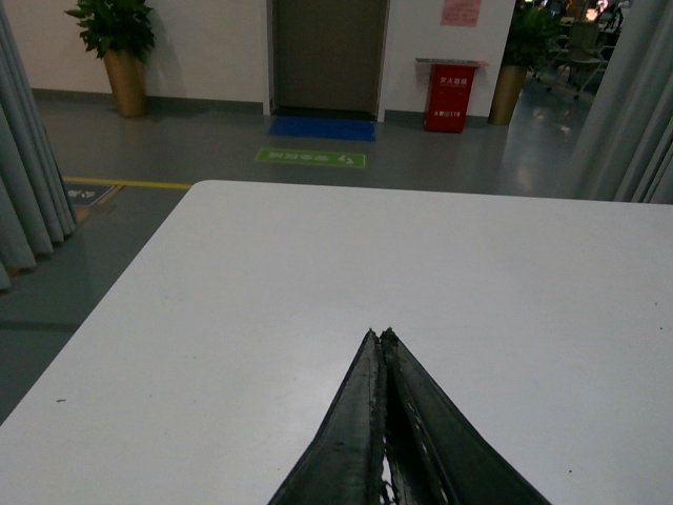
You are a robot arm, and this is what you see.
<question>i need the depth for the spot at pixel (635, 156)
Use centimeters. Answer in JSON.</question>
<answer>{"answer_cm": 113.6}</answer>
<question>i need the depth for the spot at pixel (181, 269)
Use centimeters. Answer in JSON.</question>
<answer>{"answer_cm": 48.3}</answer>
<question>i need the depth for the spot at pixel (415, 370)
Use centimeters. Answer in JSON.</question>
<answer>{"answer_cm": 8.3}</answer>
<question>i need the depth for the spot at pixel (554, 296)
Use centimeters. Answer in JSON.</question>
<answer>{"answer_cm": 47.6}</answer>
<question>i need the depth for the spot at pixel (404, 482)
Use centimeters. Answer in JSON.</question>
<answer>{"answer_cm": 7.5}</answer>
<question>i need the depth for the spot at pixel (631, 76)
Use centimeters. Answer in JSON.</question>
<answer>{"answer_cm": 120.1}</answer>
